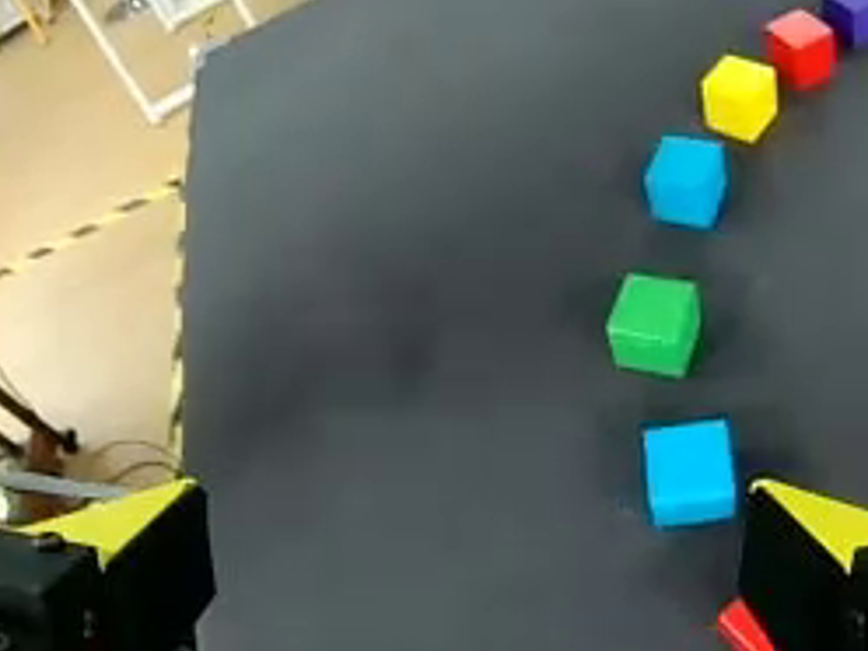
Printed on a clear overhead transparency and flipped over, which side of the purple cube at [855, 12] would the blue cube at [694, 453] show up on, left or right? Answer: right
If you average the pixel positions of the purple cube at [855, 12] and the blue cube at [694, 453], is the result to the right or left of the blue cube at [694, 453]? Answer: right
For someone standing behind the camera and looking the same way, is the green cube at [656, 320] to their right or left? Answer: right
Does the blue cube at [694, 453] fail to be farther from the camera than the purple cube at [855, 12]? Answer: yes
